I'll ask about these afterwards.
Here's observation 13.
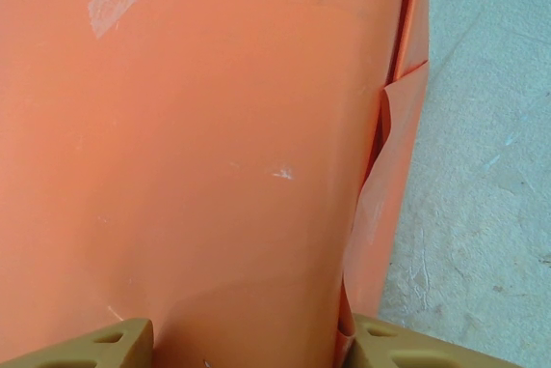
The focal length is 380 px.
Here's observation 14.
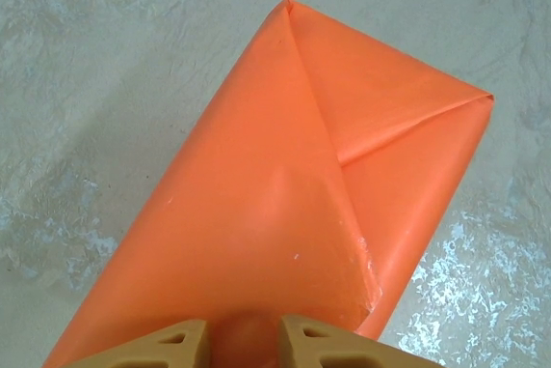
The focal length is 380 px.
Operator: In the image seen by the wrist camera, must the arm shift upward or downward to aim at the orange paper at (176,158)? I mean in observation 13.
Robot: Up.
